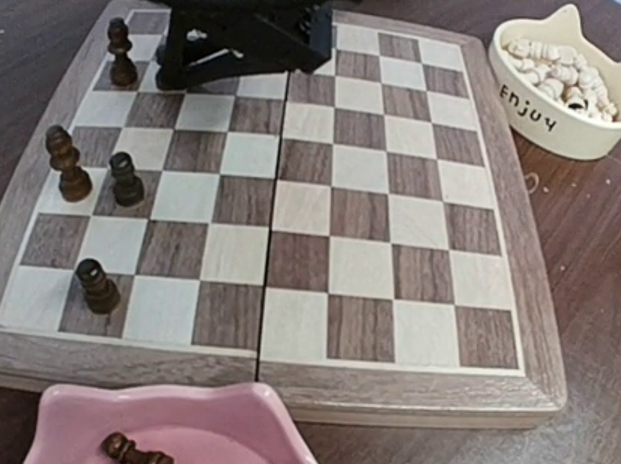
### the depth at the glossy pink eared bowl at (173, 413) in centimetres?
Roughly 18.2 cm.

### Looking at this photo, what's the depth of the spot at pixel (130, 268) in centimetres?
I'd say 21.7 cm.

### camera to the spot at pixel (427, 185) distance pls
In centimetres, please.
26.5 cm from the camera.

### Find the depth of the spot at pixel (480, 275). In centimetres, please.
23.6 cm from the camera.

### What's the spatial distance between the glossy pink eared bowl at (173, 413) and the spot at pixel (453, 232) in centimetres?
About 15.9 cm, straight-line.

